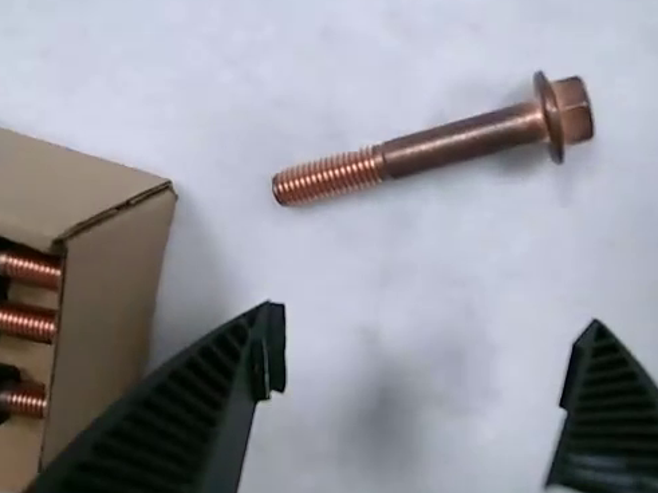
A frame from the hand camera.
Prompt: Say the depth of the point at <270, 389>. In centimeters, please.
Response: 12.4 centimeters

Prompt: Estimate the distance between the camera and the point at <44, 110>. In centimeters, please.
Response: 16.5 centimeters

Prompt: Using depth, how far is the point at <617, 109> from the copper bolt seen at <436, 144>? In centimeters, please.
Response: 4.3 centimeters

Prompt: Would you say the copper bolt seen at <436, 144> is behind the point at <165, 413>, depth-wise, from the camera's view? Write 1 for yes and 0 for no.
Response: 1

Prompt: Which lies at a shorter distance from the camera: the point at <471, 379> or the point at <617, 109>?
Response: The point at <617, 109>

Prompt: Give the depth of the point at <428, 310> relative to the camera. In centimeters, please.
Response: 16.5 centimeters

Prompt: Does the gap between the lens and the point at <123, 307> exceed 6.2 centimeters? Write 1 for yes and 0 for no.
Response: 1

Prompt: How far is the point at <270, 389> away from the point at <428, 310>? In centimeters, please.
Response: 5.8 centimeters

